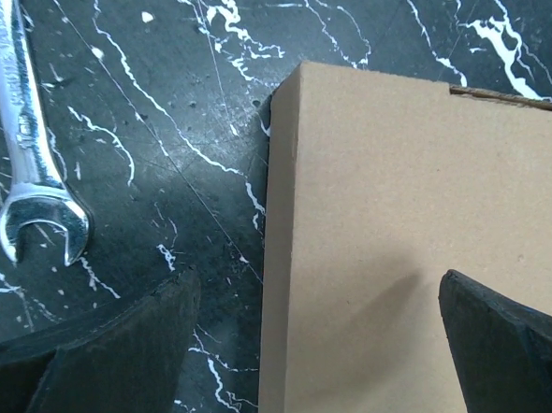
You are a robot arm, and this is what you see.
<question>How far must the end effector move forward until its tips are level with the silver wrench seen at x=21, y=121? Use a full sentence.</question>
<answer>The along-axis distance from the fingertips to the silver wrench seen at x=21, y=121 works out to 5.6 centimeters.</answer>
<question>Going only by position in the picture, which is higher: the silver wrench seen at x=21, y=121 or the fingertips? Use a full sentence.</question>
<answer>The silver wrench seen at x=21, y=121 is higher in the picture.</answer>
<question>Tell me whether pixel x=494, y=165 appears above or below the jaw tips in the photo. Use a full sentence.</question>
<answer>Pixel x=494, y=165 appears above the jaw tips in the photo.</answer>
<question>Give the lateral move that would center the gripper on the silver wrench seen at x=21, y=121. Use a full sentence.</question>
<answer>Laterally, the silver wrench seen at x=21, y=121 lies away from the gripper tips by 12.2 centimeters left.</answer>
